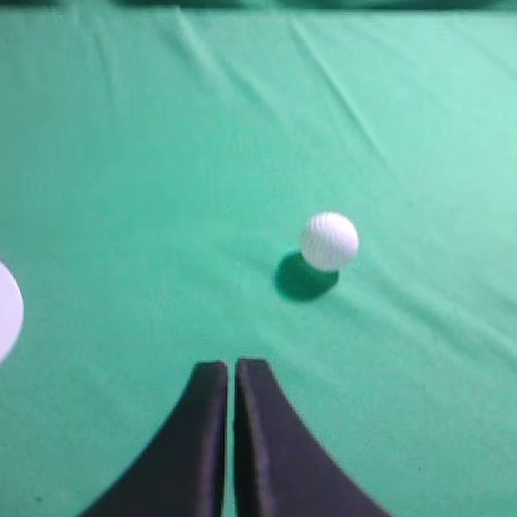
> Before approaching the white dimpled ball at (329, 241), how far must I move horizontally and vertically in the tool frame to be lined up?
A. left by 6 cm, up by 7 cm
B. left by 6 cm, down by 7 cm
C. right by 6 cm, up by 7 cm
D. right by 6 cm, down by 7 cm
D
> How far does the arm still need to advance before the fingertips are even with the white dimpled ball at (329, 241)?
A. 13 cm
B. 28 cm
B
